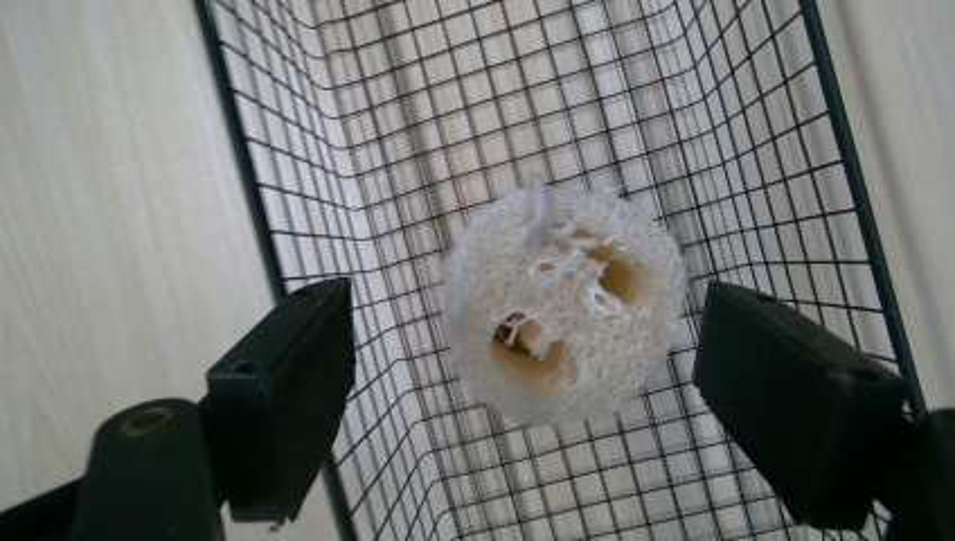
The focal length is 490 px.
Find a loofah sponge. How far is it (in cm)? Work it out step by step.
Position in the image: (566, 273)
Endpoints: (538, 422), (579, 195)
Span in the image = sqrt((579 - 538)^2 + (422 - 195)^2) = 231 px
True span ≈ 5.6 cm
Distance = focal length * true span / span in the image = 490 * 5.6 / 231 = 11.9 cm
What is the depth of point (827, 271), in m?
0.189
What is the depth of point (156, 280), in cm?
21.7
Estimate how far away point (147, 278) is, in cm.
21.7
